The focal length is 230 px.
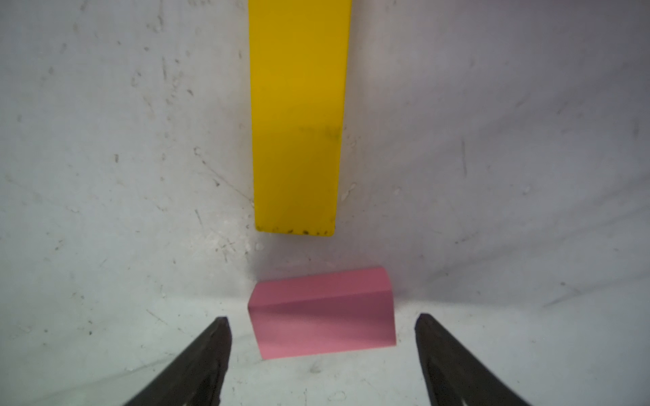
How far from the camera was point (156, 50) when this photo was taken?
0.269 ft

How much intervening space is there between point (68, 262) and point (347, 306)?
133 millimetres

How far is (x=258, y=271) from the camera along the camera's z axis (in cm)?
10.8

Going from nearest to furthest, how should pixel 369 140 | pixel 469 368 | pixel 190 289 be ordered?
1. pixel 469 368
2. pixel 369 140
3. pixel 190 289

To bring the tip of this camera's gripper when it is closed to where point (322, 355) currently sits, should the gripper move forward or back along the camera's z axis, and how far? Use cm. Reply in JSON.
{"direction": "forward", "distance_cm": 2.7}

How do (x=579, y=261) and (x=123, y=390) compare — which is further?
(x=123, y=390)

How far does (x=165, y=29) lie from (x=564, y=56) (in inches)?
5.54

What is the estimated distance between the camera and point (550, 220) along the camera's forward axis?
0.097m

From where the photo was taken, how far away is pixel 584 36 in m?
0.078

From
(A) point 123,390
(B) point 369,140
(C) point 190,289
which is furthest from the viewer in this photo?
(A) point 123,390

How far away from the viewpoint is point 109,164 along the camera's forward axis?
0.094 meters

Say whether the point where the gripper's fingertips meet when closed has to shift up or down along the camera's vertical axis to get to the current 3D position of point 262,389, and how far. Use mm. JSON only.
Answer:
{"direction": "down", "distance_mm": 51}

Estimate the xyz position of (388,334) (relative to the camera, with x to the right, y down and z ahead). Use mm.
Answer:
(30, 55, 99)

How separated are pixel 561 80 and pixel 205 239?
0.499 feet

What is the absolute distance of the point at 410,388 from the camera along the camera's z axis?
0.418ft

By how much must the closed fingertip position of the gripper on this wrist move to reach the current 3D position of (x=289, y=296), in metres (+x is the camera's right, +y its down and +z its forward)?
(-0.014, -0.011, 0.003)

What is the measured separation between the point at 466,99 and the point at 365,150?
0.040 m

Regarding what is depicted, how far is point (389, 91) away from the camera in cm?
8.4

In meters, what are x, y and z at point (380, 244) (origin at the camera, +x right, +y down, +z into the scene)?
(0.027, 0.019, 0.103)

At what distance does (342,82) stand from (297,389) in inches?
5.86

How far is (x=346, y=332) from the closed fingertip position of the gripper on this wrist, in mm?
12

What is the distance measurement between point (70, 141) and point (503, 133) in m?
0.172

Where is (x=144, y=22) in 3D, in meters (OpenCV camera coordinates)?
(-0.062, -0.058, 0.080)

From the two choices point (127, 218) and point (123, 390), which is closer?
point (127, 218)

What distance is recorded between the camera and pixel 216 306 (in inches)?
4.51

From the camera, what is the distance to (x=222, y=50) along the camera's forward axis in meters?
0.082

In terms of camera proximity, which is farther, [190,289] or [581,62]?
[190,289]
